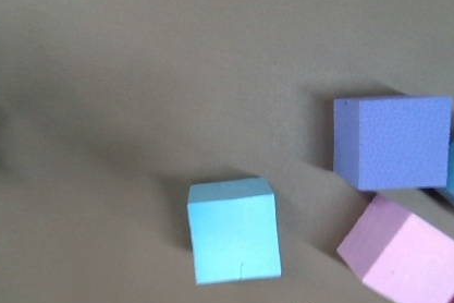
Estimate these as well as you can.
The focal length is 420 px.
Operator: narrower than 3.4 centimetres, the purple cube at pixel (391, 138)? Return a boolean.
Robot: False
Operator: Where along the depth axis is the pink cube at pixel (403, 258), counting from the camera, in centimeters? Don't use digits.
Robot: Twenty-nine centimetres.
